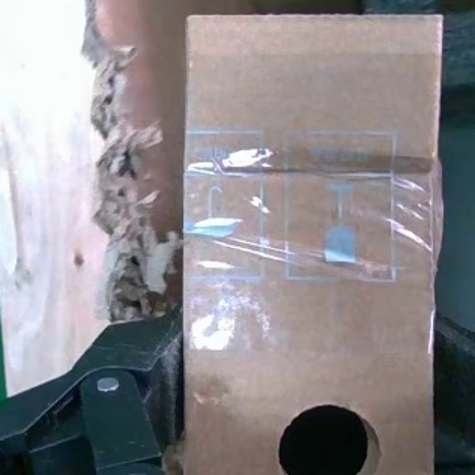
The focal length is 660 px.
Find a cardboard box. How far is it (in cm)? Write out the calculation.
Pixel: (314, 87)
Opposite edges: (185, 303), (432, 303)
Size in pixels = 432 - 185 = 247 px
Actual size ≈ 5.3 cm
Depth = focal length × actual size / size in pixels = 660 × 5.3 / 247 = 14.2 cm
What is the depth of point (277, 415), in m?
0.142
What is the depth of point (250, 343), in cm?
14.2
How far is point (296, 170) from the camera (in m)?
0.141
